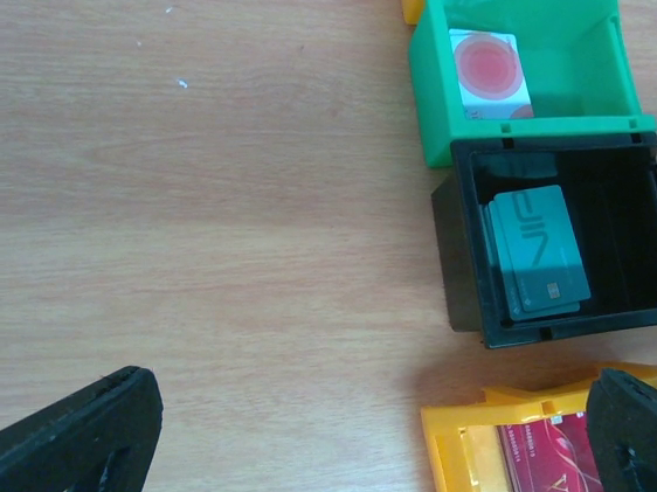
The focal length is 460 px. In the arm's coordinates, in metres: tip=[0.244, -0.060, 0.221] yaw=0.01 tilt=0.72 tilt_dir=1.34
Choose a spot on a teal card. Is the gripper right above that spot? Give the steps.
Teal card: at (536, 248)
Going straight down, the gripper lands at: (307, 359)
Offset right in the picture ~ 0.157 m
Offset up in the picture ~ 0.077 m
Picture right, in the arm's axes = (cos(yaw), sin(yaw)) = (cos(0.01), sin(0.01)) = (1.000, 0.010)
Picture up, in the arm's axes = (-sin(yaw), cos(yaw)) = (-0.010, 1.000)
Move = offset right * picture right + offset up * picture up = 0.157 * (1.000, 0.010) + 0.077 * (-0.010, 1.000) = (0.156, 0.079) m
New position = tip + move = (0.244, -0.060) + (0.156, 0.079) = (0.400, 0.019) m
Distance to move = sqrt(0.156**2 + 0.079**2) = 0.175 m
Lined up (within 0.02 m)? 0.175 >= 0.02, so no
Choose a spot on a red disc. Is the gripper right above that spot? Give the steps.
Red disc: at (484, 70)
Going straight down, the gripper lands at: (307, 359)
Offset right in the picture ~ 0.116 m
Offset up in the picture ~ 0.202 m
Picture right, in the arm's axes = (cos(yaw), sin(yaw)) = (cos(0.01), sin(0.01)) = (1.000, 0.010)
Picture up, in the arm's axes = (-sin(yaw), cos(yaw)) = (-0.010, 1.000)
Move = offset right * picture right + offset up * picture up = 0.116 * (1.000, 0.010) + 0.202 * (-0.010, 1.000) = (0.114, 0.203) m
New position = tip + move = (0.244, -0.060) + (0.114, 0.203) = (0.358, 0.143) m
Distance to move = sqrt(0.114**2 + 0.203**2) = 0.233 m
Lined up (within 0.02 m)? 0.233 >= 0.02, so no
